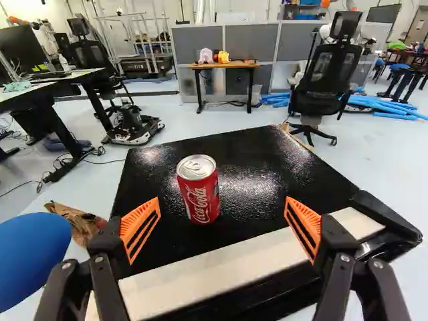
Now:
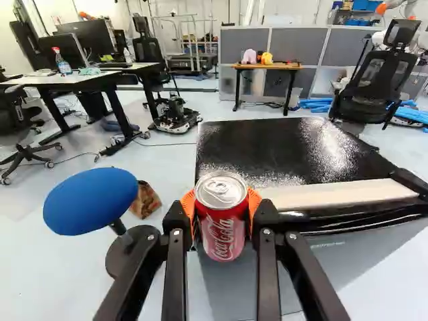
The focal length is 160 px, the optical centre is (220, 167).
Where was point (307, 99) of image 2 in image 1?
[268, 95]
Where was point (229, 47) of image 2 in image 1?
[184, 46]
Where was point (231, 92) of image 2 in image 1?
[192, 93]
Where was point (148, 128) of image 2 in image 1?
[102, 143]
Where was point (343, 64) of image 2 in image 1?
[296, 59]
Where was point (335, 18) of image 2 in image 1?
[284, 13]
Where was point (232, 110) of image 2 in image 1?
[196, 112]
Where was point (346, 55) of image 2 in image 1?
[298, 50]
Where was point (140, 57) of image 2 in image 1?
[82, 64]
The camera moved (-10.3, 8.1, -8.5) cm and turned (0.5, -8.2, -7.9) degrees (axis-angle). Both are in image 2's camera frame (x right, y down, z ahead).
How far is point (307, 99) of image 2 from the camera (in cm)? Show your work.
In image 1: (268, 95)
Lens distortion: small
Without the rotation = (268, 95) rotated by (-0.5, 8.2, 7.9) degrees = (304, 102)
Disparity in x = 304 - 307 = -3 px, too small to triangulate
Depth by eye ≈ 284.3 cm
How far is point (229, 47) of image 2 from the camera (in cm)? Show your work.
In image 1: (184, 46)
Lens distortion: small
Without the rotation = (184, 46) rotated by (-0.5, 8.2, 7.9) degrees = (224, 48)
Disparity in x = 224 - 229 = -5 px, too small to triangulate
Depth by eye ≈ 273.9 cm
